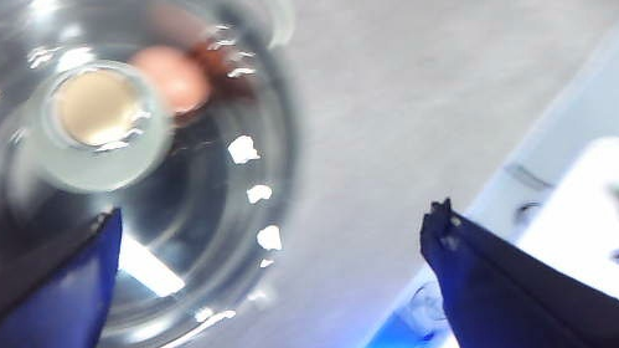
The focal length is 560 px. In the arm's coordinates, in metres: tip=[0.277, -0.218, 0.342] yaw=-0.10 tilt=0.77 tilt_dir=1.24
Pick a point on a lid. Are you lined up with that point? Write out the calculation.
Lid: pixel (86, 147)
Going straight down, the gripper lands at: (184, 305)
Offset right in the image: about -0.064 m
Offset up in the image: about 0.065 m
Image right, in the arm's axes = (cos(yaw), sin(yaw)) = (cos(-0.10), sin(-0.10)) = (0.995, -0.100)
Image up, in the arm's axes = (-sin(yaw), cos(yaw)) = (0.100, 0.995)
Move = offset right * image right + offset up * image up = -0.064 * (0.995, -0.100) + 0.065 * (0.100, 0.995) = (-0.057, 0.071) m
Goal = tip + move = (0.277, -0.218) + (-0.057, 0.071) = (0.220, -0.147) m
Length of the move = sqrt((-0.057)^2 + 0.071^2) = 0.091 m
Lined up (within 0.02 m)? 0.091 >= 0.02, so no
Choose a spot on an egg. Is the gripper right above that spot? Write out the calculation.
Egg: pixel (170, 76)
Going straight down, the gripper lands at: (184, 305)
Offset right in the image: about -0.024 m
Offset up in the image: about 0.155 m
Image right, in the arm's axes = (cos(yaw), sin(yaw)) = (cos(-0.10), sin(-0.10)) = (0.995, -0.100)
Image up, in the arm's axes = (-sin(yaw), cos(yaw)) = (0.100, 0.995)
Move = offset right * image right + offset up * image up = -0.024 * (0.995, -0.100) + 0.155 * (0.100, 0.995) = (-0.008, 0.157) m
Goal = tip + move = (0.277, -0.218) + (-0.008, 0.157) = (0.269, -0.061) m
Length of the move = sqrt((-0.008)^2 + 0.157^2) = 0.157 m
Lined up (within 0.02 m)? 0.157 >= 0.02, so no
